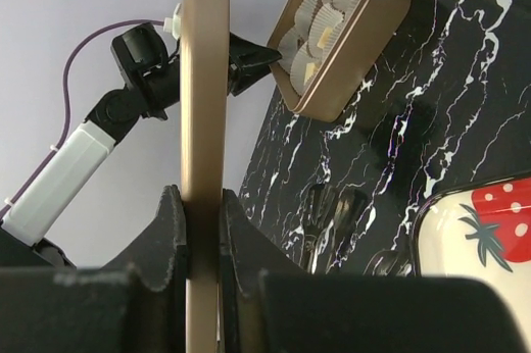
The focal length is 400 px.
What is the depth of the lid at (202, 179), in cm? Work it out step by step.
Real size ≈ 1.2 cm
Opposite edges: (181, 179), (222, 179)
Size in pixels = 222 - 181 = 41 px
Depth = focal length × real size / size in pixels = 400 × 1.2 / 41 = 11.7 cm
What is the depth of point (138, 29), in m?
0.552
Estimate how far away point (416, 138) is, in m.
0.389
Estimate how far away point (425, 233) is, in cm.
34.1
